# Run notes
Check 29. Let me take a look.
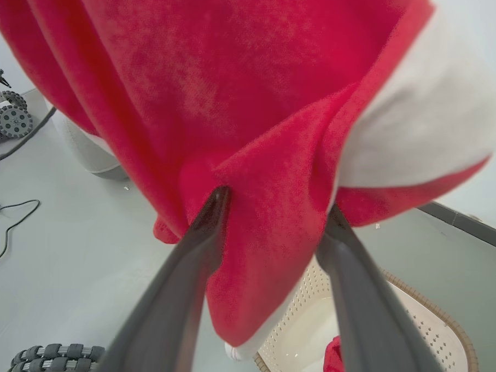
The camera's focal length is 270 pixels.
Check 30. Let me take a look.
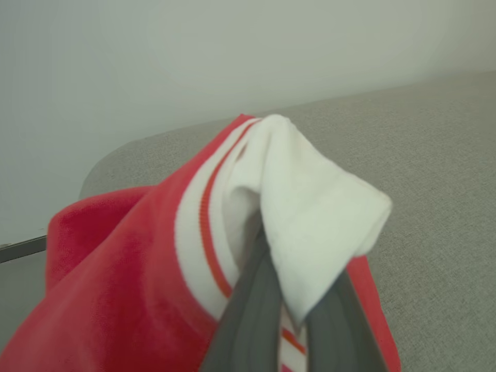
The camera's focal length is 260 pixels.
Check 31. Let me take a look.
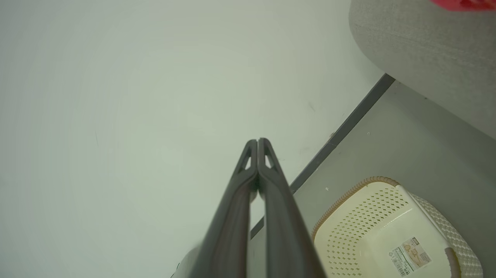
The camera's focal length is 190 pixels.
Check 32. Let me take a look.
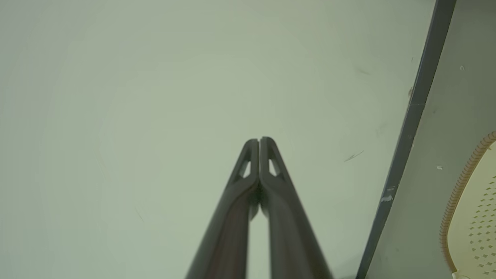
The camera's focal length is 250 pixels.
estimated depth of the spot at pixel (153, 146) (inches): 23.7
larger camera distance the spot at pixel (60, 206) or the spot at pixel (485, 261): spot at pixel (60, 206)
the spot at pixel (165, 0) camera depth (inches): 16.8
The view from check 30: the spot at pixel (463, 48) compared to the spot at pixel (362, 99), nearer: spot at pixel (362, 99)
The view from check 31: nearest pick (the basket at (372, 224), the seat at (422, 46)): seat
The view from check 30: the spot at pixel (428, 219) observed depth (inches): 8.6
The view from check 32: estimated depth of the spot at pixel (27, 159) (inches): 22.0
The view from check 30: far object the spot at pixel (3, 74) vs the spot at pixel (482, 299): spot at pixel (3, 74)
